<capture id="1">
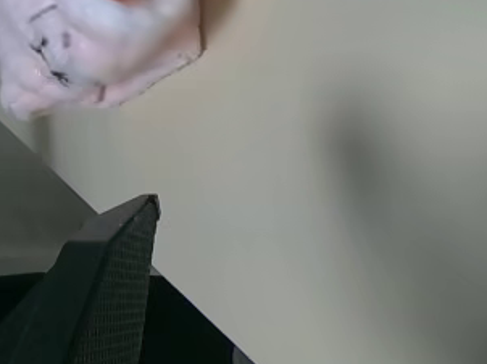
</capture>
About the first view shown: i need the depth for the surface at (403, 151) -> Somewhere near 173 millimetres.
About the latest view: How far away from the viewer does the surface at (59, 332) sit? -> 86 millimetres or so.
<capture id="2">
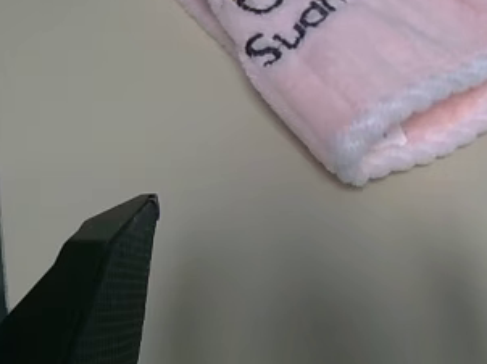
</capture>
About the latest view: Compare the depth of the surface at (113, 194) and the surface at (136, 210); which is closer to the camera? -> I'd say the surface at (136, 210).
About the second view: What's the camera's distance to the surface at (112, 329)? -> Roughly 102 millimetres from the viewpoint.
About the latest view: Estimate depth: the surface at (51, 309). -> I'd estimate 93 millimetres.
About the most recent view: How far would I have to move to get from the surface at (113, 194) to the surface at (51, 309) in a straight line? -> Close to 122 millimetres.
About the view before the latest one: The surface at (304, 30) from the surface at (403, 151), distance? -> Just about 63 millimetres.
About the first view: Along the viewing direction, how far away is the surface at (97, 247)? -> Approximately 103 millimetres.
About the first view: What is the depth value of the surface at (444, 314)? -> It's 166 millimetres away.
